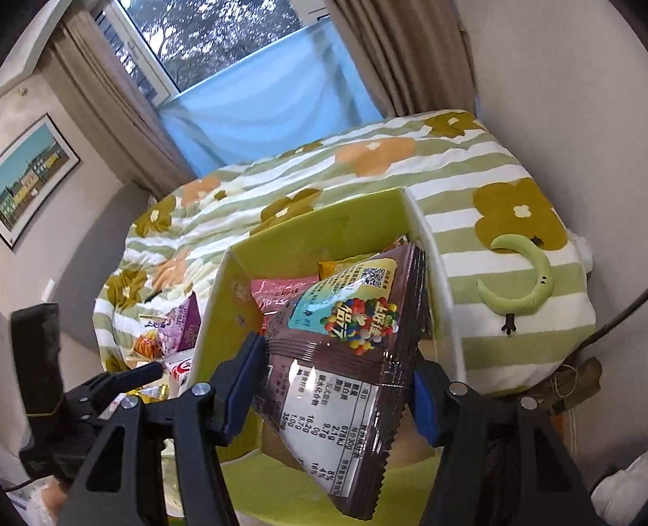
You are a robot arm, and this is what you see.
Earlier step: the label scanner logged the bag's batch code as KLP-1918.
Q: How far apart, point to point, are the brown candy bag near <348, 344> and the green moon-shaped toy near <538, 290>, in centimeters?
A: The distance is about 51 cm.
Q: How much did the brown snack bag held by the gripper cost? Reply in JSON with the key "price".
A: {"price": "cannot tell from the photo"}
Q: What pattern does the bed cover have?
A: The bed cover has green and white stripes with large flowers on it.
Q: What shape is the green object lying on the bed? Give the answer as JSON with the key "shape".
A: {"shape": "crescent"}
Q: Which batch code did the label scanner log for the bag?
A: The label scanner logged the batch code KLP-1918.
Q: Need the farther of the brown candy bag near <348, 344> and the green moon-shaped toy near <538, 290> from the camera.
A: I'd go with the green moon-shaped toy.
